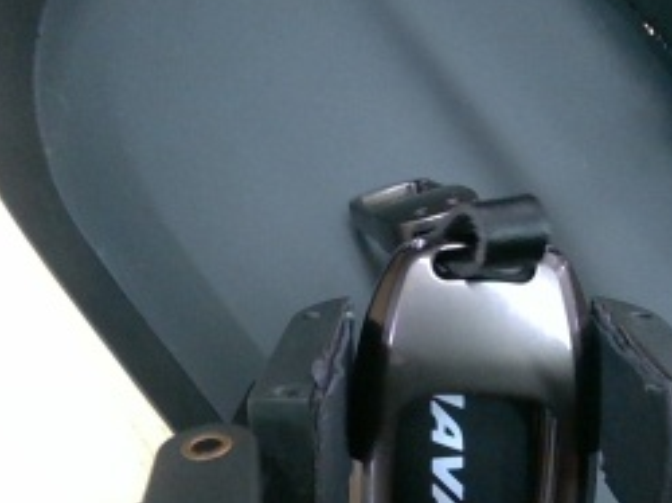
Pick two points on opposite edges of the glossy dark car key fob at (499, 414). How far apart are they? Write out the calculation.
True span ≈ 3.5 cm
Endpoints: (353, 414), (592, 414)
Span in pixels = 592 − 353 = 239 px
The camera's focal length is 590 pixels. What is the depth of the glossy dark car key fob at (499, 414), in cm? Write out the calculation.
Depth = focal length × true span ÷ span in pixels = 590 × 3.5 ÷ 239 = 8.6 cm
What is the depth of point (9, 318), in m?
0.140
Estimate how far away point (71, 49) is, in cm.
14.9
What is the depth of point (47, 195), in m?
0.143
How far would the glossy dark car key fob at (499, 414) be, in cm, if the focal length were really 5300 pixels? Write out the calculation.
Depth = focal length × true span ÷ span in pixels = 5300 × 3.5 ÷ 239 = 77.6 cm
